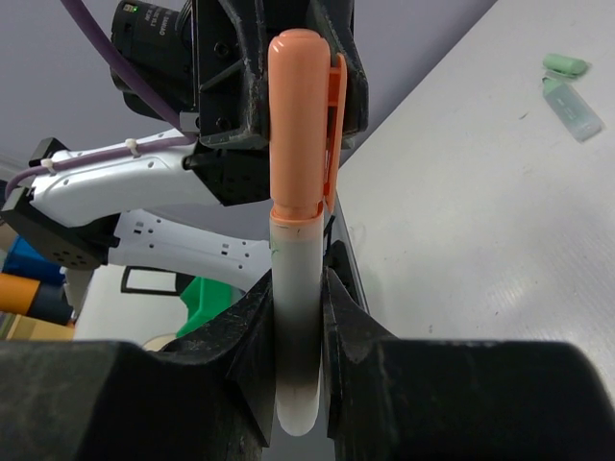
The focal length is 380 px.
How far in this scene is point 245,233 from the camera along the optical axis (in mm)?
892

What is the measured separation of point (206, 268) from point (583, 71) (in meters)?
0.495

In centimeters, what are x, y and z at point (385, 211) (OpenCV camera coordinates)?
(11.2, -2.7, 59.8)

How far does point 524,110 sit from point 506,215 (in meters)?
0.138

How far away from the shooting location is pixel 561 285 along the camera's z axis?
1.169 feet

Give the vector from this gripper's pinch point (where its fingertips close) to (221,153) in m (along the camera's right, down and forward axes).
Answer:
(-0.067, -0.077, 0.143)

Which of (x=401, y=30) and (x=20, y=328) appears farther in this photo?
(x=20, y=328)

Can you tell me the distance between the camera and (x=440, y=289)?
46.5cm

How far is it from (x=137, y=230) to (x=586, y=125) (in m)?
0.509

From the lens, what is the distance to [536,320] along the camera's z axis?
364mm

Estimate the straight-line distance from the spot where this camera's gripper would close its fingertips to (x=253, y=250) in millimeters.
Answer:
370

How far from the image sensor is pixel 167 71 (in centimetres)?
22.6

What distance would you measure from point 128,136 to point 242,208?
0.273m

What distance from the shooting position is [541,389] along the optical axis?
0.031m

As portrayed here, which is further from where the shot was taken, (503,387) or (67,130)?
(67,130)

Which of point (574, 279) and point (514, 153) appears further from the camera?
point (514, 153)

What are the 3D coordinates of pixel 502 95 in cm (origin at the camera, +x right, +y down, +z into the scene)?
(24.7, -17.6, 49.5)

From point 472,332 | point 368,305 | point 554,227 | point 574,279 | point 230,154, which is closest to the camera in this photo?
point 230,154

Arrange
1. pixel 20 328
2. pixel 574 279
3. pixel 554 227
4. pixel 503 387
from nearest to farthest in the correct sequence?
1. pixel 503 387
2. pixel 574 279
3. pixel 554 227
4. pixel 20 328

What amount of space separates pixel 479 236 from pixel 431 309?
10.5cm

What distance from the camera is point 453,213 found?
49.2 cm

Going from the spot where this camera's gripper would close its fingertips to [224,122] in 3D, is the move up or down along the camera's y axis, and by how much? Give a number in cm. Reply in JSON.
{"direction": "up", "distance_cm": 6.3}

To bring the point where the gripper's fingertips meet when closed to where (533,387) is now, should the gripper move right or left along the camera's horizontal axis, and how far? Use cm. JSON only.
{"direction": "right", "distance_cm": 2.4}

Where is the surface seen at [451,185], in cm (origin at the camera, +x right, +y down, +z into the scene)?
(18.4, -5.8, 50.9)

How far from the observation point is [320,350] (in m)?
0.122

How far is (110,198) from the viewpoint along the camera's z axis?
1.139 ft

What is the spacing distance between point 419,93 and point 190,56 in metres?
0.497
